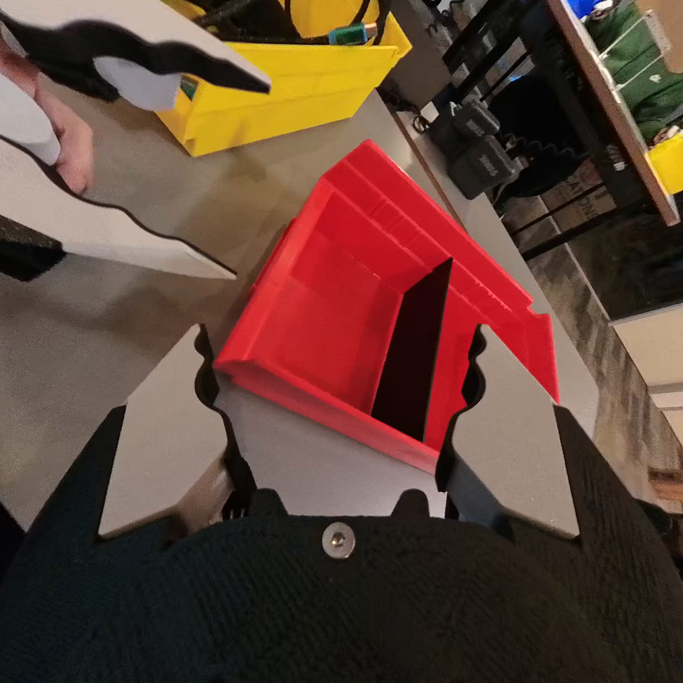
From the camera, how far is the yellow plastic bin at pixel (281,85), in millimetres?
About 243 millimetres.
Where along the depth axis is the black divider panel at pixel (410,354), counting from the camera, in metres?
0.273 metres or so.
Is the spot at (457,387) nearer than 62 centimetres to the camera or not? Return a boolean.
True
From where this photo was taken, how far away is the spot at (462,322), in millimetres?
369 millimetres.
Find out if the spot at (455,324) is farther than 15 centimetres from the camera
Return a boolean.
True
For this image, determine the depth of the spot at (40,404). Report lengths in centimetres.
Around 16.3 centimetres.
